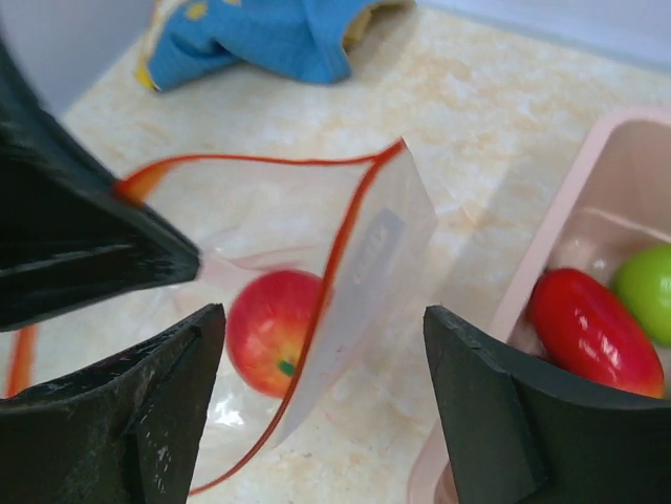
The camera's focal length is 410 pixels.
| left/right shift for the food located at <271, 312> | Left: 3.9 cm |
| approach-axis distance from the gripper tips to the food located at <271, 312> | 6.7 cm |
| jaw tips to the red fruit located at <583, 326> forward along the approach axis | 6.7 cm |
| the red fruit located at <583, 326> lateral offset from jaws | Right: 18.1 cm |
